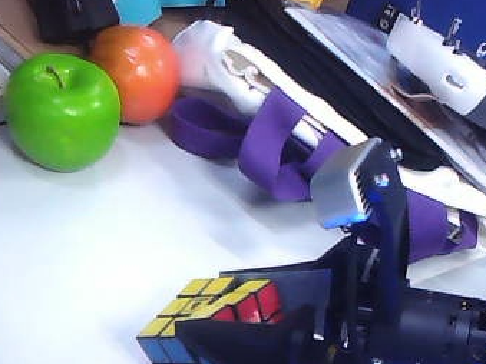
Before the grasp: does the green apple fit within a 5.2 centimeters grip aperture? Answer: no
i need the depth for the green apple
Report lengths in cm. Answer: 44.5 centimeters
